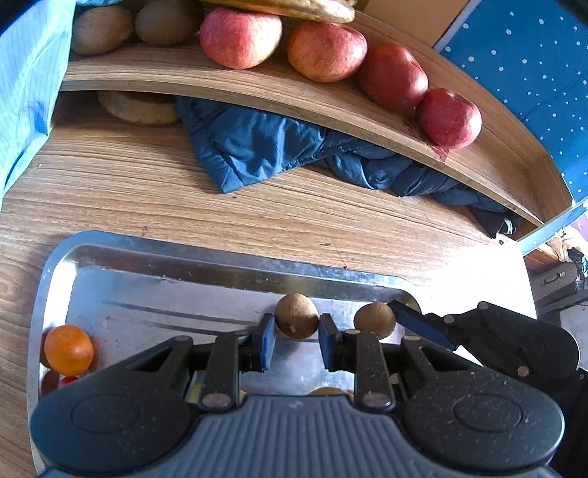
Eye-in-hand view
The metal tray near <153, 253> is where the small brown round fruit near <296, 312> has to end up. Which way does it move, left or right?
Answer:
Left.
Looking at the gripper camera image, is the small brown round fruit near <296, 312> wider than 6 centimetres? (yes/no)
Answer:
No.
